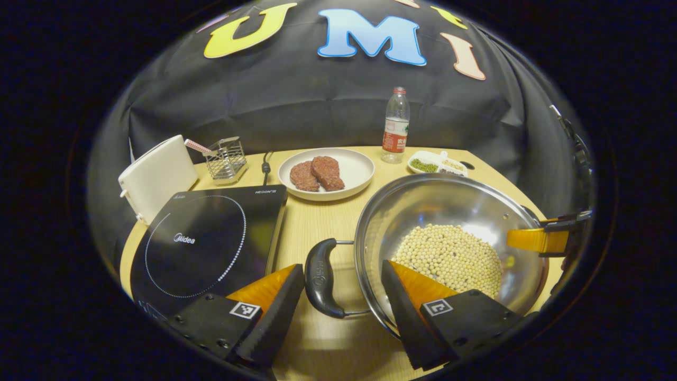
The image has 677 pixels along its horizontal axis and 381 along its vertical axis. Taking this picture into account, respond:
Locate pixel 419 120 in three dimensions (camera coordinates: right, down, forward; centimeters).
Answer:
(28.2, -28.6, 49.0)

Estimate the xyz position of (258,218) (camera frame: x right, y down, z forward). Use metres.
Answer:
(-0.103, 0.037, 0.199)

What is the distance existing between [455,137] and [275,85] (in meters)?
0.688

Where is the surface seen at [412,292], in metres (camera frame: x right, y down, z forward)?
(0.051, 0.078, 0.089)

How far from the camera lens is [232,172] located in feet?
1.206

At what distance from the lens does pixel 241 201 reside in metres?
0.227

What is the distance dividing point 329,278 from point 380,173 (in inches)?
12.55

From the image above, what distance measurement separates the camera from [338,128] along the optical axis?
51.2 centimetres

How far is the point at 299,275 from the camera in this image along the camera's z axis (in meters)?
0.125

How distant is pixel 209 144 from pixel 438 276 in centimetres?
75.5

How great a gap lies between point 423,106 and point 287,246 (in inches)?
23.77

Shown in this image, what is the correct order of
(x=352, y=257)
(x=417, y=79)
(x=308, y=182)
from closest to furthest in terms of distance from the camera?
(x=352, y=257) → (x=308, y=182) → (x=417, y=79)

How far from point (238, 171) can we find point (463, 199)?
0.503m

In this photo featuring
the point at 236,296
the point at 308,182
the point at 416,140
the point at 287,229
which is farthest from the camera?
the point at 416,140

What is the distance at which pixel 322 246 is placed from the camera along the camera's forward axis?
0.497 ft

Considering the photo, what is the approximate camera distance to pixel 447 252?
185 mm

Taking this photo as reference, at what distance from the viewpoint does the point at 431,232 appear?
21.9 cm

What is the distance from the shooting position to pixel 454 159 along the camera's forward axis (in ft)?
1.552

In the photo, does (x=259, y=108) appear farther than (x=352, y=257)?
Yes

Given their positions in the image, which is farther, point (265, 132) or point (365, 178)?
point (265, 132)

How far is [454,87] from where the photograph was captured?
1.239 feet

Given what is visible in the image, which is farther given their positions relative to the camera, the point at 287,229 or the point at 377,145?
the point at 377,145

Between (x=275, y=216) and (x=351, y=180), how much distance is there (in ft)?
0.668
